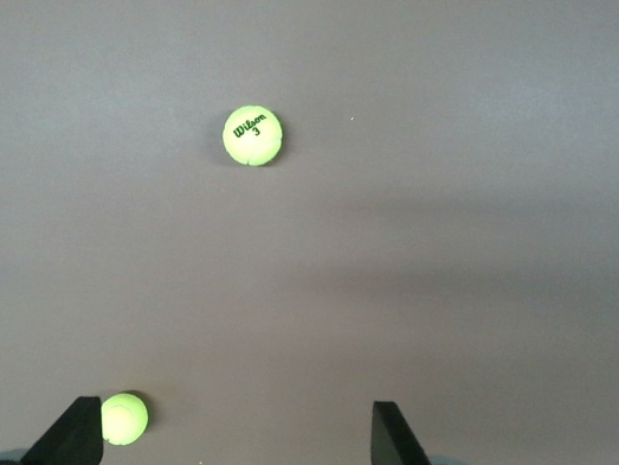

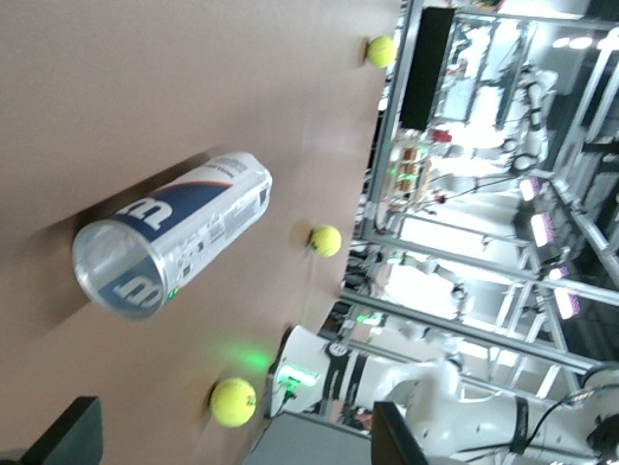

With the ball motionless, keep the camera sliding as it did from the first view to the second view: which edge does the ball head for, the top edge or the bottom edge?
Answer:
The bottom edge
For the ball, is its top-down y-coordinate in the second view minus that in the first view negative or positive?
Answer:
Positive
